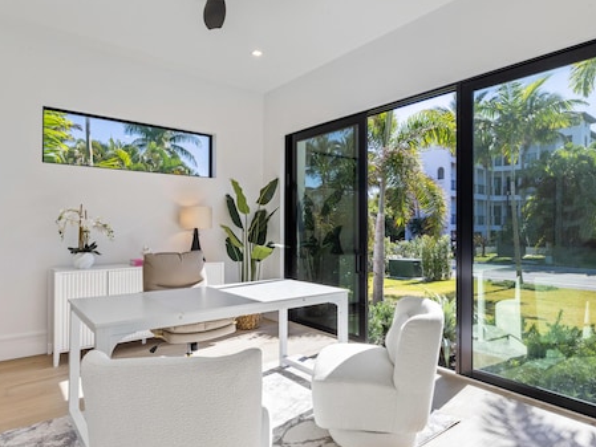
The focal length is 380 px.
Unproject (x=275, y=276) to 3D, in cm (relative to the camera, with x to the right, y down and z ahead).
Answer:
(-29, 70, 502)

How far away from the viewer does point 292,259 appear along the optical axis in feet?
16.1

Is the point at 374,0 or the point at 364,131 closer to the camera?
the point at 374,0

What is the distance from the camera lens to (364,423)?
6.31ft

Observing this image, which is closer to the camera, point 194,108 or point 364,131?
point 364,131

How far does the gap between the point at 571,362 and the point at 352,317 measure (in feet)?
6.71

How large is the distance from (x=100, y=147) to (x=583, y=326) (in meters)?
4.53

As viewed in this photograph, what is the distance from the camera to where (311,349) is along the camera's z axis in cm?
369

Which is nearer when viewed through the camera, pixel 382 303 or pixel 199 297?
pixel 199 297

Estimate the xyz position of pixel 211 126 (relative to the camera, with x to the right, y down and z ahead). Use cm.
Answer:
(-106, -120, 482)

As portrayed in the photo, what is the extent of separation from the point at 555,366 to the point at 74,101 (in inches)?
186

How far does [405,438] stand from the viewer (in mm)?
1948

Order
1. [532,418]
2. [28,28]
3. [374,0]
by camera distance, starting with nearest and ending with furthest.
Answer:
1. [532,418]
2. [374,0]
3. [28,28]

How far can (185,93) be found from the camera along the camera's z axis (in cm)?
461

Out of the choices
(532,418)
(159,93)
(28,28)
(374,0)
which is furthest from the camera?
(159,93)

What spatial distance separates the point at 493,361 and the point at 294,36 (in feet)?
10.9

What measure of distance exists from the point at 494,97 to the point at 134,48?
3417 mm

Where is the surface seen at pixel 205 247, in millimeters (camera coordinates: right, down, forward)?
(-1131, 298, 4719)

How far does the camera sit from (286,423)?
7.57 ft

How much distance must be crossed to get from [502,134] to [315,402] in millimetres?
2299

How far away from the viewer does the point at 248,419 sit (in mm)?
1105

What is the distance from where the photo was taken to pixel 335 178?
430 cm

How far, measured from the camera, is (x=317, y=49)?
155 inches
